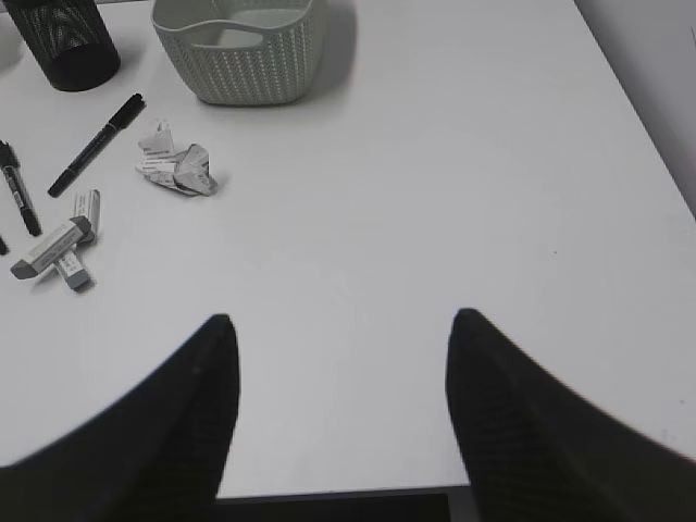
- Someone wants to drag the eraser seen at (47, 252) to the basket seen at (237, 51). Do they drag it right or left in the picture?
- Right.
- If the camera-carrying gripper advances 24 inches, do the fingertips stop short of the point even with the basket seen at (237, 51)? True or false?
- False.
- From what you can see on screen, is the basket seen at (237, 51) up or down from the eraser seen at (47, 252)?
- Up.
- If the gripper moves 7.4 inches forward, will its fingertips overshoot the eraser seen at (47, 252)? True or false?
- False.
